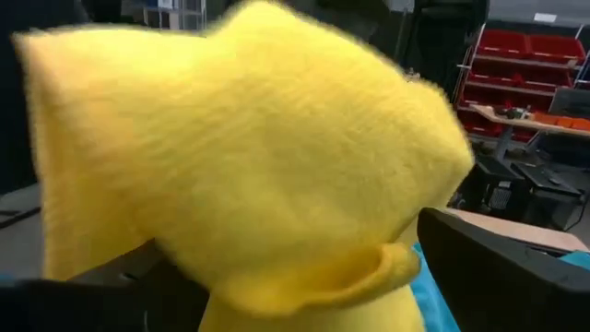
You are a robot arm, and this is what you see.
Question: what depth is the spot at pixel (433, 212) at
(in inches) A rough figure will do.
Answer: It's about 4 in away.

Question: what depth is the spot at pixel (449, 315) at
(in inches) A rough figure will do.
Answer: It's about 13 in away.

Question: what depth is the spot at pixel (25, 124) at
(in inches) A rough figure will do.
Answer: It's about 81 in away.

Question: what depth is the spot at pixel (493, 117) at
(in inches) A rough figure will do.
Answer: It's about 99 in away.

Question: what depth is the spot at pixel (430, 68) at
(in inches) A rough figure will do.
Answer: It's about 20 in away.

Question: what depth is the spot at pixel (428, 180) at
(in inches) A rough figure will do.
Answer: It's about 4 in away.

